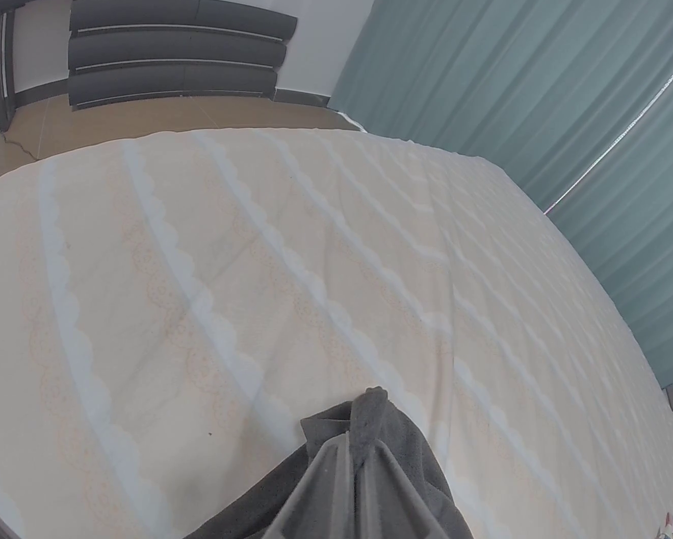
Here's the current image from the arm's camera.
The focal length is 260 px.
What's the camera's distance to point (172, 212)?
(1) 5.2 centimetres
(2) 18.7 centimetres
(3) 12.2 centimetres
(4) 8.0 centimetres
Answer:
(2) 18.7 centimetres
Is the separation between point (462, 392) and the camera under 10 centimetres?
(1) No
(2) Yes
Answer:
(1) No
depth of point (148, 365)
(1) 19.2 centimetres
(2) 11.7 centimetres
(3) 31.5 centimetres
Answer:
(2) 11.7 centimetres
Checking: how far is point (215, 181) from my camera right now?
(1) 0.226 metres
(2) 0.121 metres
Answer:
(1) 0.226 metres
